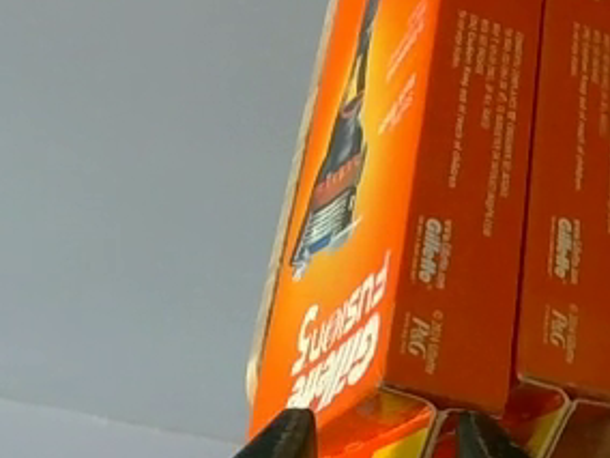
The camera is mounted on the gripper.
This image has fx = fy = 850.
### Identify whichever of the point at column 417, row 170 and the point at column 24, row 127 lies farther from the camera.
the point at column 24, row 127

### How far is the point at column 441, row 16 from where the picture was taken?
17.6 centimeters

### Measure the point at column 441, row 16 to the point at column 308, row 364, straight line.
7.9 centimeters

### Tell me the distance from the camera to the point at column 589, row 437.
16.1 centimeters

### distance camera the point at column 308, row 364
18.5 centimeters

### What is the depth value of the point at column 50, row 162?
53.1 centimeters

